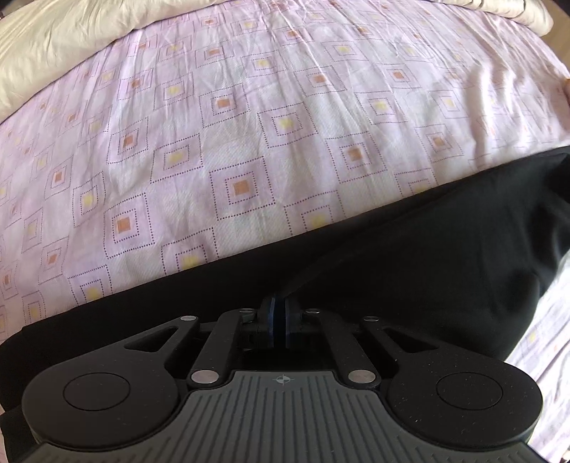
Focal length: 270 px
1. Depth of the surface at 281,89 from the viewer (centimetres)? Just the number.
20.4
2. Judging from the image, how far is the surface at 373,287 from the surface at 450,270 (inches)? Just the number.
2.4
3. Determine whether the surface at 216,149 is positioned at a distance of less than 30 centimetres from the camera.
Yes.
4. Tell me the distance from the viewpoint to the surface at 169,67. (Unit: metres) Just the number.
0.216
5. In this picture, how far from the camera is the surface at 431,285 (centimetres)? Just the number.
15.4
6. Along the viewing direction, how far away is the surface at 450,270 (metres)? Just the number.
0.157
